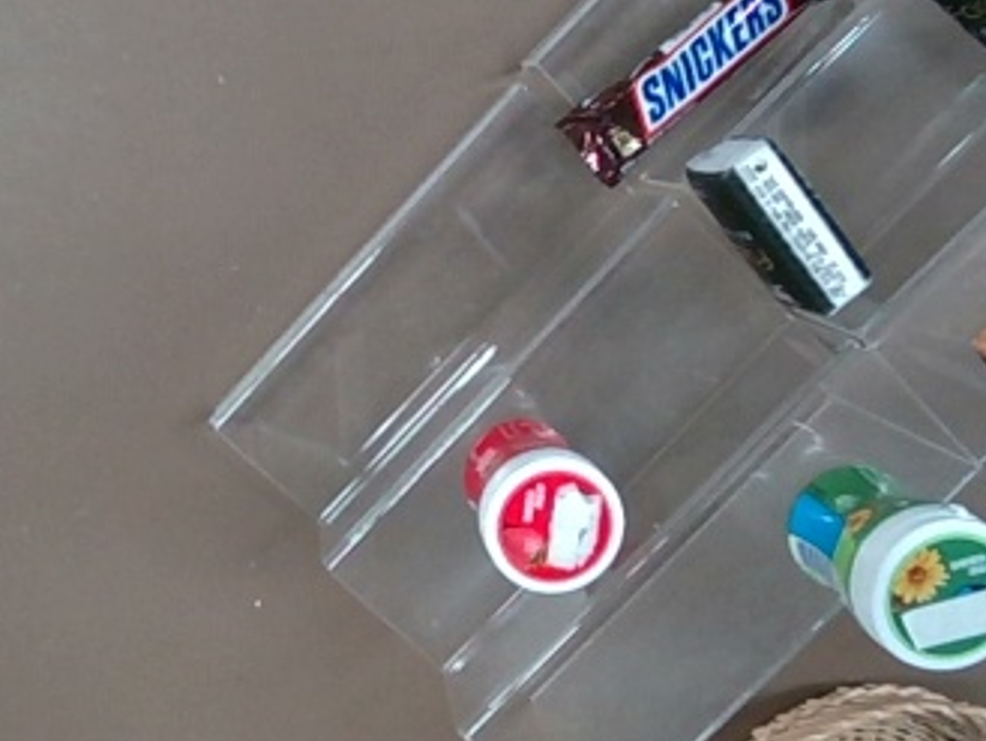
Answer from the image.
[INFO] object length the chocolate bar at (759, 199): 3.0 inches
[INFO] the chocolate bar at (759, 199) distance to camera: 17.2 inches
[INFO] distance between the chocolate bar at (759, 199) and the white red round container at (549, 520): 5.7 inches
